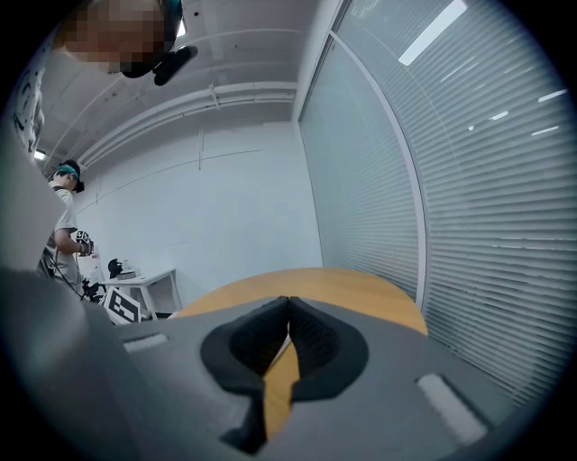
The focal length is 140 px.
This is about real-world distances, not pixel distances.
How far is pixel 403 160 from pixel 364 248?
54.2 cm

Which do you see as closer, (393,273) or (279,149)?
(393,273)

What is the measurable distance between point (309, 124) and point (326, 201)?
0.886 metres

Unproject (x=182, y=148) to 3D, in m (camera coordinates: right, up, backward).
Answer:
(-1.599, 1.274, -1.560)

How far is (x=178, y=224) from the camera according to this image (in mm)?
1555

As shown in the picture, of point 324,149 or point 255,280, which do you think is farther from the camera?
point 324,149

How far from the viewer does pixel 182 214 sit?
1.565 metres

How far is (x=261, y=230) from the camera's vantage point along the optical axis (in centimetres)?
171.0

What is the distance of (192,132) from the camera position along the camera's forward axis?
158.7 centimetres

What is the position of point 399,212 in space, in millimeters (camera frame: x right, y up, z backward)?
(502, 90, -509)

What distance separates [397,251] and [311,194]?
117.2 cm

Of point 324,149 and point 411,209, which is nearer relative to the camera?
point 411,209

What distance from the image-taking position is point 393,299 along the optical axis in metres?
0.410

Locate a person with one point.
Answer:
(63, 225)

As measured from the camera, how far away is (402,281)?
1.680ft

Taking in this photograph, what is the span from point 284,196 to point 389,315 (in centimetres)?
163.6

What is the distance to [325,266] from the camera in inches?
56.09

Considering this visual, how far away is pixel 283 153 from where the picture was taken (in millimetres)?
1771
